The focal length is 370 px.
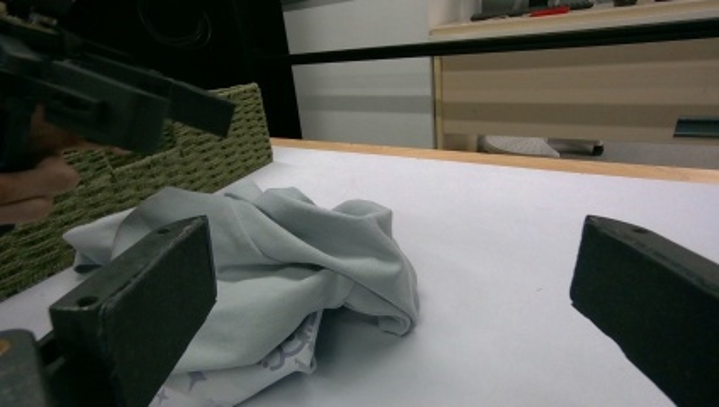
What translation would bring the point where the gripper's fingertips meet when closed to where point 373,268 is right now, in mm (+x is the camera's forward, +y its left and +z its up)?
(92, 0, -27)

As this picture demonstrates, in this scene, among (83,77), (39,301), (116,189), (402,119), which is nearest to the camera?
(83,77)

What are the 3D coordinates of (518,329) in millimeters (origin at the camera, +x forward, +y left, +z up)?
(224, -98, -77)

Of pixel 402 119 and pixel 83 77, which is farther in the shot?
pixel 402 119

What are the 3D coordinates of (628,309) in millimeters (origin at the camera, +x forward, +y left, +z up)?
(76, -57, -22)

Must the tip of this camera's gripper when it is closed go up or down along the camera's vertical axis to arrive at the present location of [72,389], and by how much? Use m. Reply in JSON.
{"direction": "down", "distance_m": 0.021}

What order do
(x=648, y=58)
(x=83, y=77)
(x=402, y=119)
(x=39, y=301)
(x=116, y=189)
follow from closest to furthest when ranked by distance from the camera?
(x=83, y=77) < (x=39, y=301) < (x=116, y=189) < (x=648, y=58) < (x=402, y=119)

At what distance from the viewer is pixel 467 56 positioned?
1.427m

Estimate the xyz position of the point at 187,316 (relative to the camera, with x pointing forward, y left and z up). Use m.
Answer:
(0.080, 0.037, -0.025)

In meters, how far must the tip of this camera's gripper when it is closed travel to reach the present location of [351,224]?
0.096

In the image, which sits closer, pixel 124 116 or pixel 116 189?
pixel 124 116

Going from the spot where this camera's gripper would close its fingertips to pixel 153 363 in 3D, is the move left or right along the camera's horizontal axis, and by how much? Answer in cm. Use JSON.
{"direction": "left", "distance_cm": 4.7}

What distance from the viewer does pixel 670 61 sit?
44.37 inches

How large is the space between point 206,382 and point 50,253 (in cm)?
25.6

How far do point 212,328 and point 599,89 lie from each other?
1.465 m

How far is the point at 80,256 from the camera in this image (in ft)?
1.140

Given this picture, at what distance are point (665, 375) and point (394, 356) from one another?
0.536 feet

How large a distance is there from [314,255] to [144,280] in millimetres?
134

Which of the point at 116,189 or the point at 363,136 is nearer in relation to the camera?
the point at 116,189

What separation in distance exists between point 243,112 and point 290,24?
1411mm

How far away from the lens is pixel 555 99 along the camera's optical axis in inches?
52.52

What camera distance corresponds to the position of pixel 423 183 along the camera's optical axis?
0.432 m

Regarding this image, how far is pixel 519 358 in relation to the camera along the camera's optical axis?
20.7cm

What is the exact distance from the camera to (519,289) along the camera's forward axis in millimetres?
256

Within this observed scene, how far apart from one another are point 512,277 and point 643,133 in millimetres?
1328

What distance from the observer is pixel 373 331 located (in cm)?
23.7

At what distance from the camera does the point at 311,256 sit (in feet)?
0.650
